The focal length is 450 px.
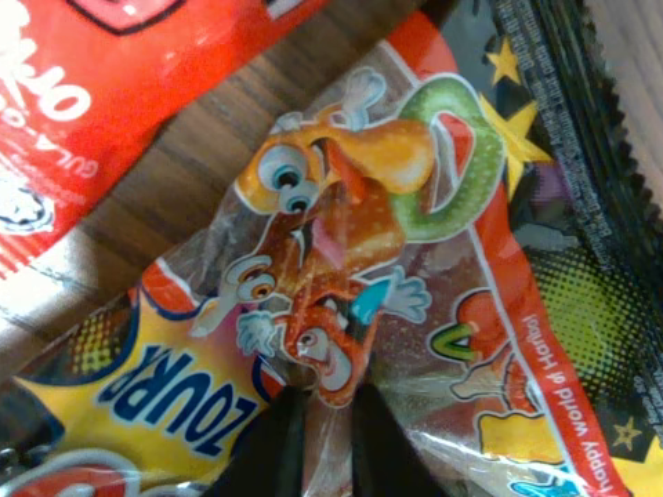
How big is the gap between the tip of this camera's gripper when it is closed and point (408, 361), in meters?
0.022

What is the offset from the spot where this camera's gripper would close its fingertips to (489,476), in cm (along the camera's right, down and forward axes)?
(3.7, 1.5, 0.1)

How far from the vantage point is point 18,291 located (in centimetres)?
7.3

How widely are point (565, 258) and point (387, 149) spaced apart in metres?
0.043

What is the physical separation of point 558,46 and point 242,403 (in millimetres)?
84

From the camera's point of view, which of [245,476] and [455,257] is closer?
[245,476]

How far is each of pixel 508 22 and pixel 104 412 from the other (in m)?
0.094

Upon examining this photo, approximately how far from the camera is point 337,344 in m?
0.081

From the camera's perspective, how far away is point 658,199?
12.6 centimetres

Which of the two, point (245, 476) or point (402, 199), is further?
point (402, 199)

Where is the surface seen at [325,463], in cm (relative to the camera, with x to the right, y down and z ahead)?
(-0.1, 4.1, 8.5)

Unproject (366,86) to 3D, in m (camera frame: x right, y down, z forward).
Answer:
(0.006, -0.028, 0.077)

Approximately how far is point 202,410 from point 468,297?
5.3 cm

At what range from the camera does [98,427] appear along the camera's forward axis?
72 mm

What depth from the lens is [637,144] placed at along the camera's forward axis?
0.115 meters

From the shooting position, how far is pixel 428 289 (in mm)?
85

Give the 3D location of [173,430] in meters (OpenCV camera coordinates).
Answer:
(-0.027, 0.031, 0.076)

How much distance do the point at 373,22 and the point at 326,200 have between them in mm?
33

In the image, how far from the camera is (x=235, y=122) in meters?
0.077

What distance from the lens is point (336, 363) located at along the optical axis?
8.2 cm

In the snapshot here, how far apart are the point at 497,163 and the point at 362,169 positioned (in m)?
0.025

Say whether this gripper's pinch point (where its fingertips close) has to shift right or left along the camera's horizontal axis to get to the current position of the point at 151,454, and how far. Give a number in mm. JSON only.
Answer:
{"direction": "left", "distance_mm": 27}

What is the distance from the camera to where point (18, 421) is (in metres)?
0.069
